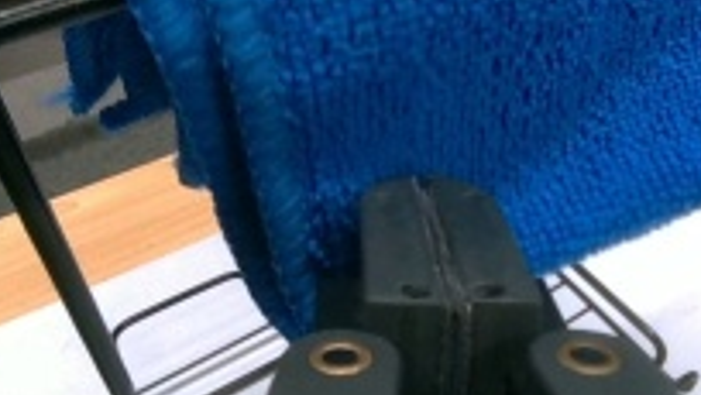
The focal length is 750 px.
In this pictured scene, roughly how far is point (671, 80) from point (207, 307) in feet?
0.951

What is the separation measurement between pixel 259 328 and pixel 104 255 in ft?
0.374

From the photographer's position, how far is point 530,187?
0.390 feet

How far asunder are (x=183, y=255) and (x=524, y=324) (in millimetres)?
349

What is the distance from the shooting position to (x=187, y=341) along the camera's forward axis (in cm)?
36.7

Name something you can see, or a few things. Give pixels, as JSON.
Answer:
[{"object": "cloth", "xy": [579, 25]}]

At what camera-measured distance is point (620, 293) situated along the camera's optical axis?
1.269ft

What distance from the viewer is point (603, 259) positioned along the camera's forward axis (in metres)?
0.403

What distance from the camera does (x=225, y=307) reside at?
0.382 meters

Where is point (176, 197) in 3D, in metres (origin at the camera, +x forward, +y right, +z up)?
(0.459, -0.107, 0.000)

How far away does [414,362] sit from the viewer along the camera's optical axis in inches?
3.02

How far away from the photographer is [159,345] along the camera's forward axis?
0.366m

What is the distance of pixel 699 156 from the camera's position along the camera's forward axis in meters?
0.136

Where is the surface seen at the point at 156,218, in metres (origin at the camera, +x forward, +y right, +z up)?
(0.447, -0.117, -0.012)
